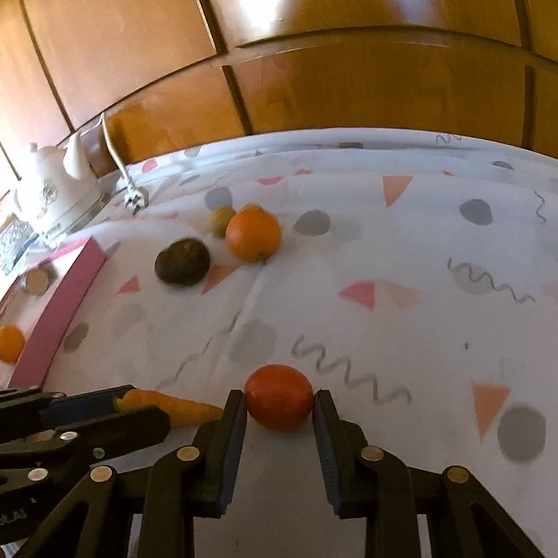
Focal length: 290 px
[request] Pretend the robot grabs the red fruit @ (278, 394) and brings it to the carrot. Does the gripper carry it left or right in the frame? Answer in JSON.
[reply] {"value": "left"}
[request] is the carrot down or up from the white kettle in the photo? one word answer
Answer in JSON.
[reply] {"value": "down"}
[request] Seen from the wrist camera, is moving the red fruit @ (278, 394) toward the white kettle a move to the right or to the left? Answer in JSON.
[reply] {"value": "left"}
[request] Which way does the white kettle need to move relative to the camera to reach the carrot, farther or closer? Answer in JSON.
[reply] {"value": "closer"}
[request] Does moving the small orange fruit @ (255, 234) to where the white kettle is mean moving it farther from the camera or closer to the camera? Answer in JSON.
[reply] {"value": "farther"}
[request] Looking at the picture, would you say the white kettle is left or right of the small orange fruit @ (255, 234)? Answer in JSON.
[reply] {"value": "left"}
